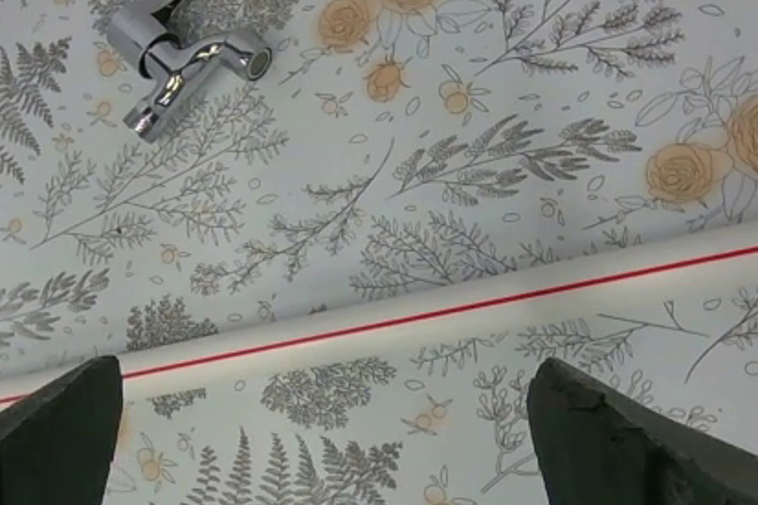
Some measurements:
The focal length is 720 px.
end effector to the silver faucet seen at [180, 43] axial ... 269mm.
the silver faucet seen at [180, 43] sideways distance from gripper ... Left: 77mm.
